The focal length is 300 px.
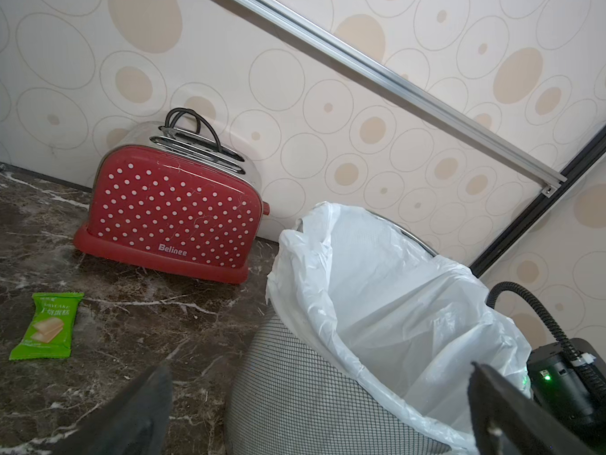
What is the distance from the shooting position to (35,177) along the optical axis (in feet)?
1.856

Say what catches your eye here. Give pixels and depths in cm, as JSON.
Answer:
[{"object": "green snack packet", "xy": [45, 328], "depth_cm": 39.3}]

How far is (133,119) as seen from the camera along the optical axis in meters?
0.566

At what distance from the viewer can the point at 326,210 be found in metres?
0.343

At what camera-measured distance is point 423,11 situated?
508 mm

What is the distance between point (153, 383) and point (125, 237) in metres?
0.467

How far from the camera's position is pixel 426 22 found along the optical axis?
0.517m

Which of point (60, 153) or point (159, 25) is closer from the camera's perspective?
point (159, 25)

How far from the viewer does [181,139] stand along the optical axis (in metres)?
0.519

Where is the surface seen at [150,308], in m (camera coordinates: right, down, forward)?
(-0.235, 0.117, 0.484)

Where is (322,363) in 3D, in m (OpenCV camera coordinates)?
(0.016, 0.099, 0.237)

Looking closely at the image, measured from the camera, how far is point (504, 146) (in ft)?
2.141

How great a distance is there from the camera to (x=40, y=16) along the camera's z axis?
46.1 cm

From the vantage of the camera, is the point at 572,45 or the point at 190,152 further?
the point at 572,45

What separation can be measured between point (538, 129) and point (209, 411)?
0.860m

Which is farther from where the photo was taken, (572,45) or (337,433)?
(572,45)

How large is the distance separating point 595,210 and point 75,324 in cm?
106.7

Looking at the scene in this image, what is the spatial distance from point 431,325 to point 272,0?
1.646 feet
